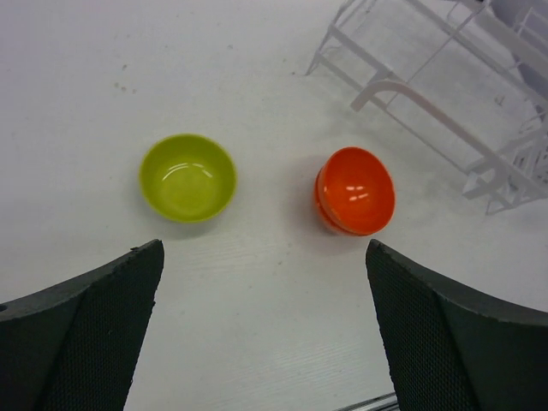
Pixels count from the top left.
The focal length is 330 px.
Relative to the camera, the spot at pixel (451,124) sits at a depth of eighteen inches.
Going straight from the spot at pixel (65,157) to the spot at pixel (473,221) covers twenty-four inches.
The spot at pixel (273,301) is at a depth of seventeen inches.
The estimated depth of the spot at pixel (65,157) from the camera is sixteen inches.
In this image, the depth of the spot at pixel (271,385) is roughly fifteen inches.
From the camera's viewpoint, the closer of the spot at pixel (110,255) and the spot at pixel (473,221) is the spot at pixel (110,255).
